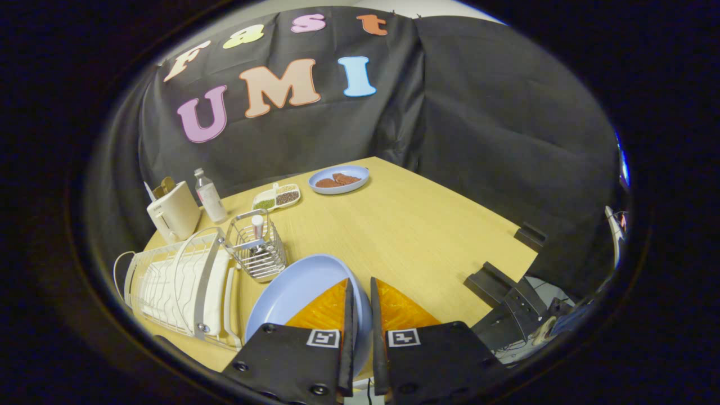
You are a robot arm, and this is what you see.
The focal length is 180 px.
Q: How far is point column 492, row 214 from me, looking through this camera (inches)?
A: 15.2 in from the camera.
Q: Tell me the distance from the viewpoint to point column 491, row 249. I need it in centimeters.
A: Close to 28.9 cm.
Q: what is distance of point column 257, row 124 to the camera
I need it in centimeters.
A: 64.9 cm or so.
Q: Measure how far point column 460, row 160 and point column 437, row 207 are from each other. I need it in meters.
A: My estimate is 0.645 m.
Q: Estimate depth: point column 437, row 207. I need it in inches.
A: Somewhere near 17.1 in.
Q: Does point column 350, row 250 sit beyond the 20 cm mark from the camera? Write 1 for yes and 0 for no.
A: 1
